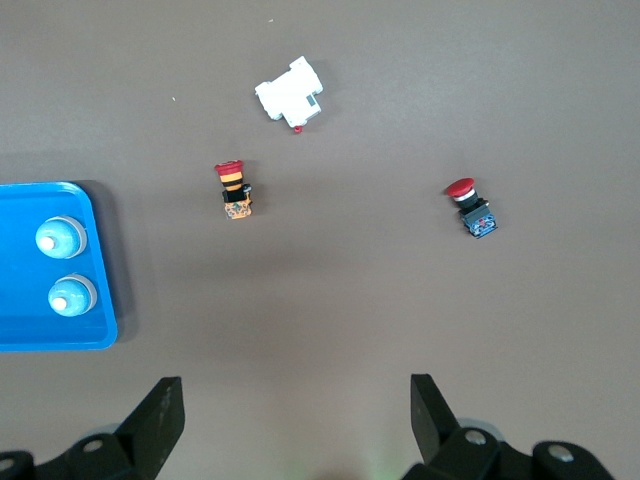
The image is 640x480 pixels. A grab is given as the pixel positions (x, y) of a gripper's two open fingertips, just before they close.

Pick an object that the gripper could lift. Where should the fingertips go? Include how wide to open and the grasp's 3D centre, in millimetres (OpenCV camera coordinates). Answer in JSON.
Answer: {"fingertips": [[218, 191], [259, 185]], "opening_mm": 59, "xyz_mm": [-118, -75, 547]}

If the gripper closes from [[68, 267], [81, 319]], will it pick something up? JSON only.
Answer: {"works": true}

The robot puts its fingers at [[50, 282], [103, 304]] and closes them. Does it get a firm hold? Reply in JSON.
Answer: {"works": true}

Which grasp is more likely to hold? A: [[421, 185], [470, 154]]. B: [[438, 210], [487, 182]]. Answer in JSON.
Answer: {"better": "B", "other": "misses"}

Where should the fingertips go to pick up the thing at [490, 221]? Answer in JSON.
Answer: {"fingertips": [[451, 217], [490, 195]]}

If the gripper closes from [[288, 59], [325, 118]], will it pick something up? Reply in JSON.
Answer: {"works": true}

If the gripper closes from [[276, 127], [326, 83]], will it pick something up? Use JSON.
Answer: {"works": true}

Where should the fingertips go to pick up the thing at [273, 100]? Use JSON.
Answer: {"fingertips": [[278, 126], [317, 67]]}

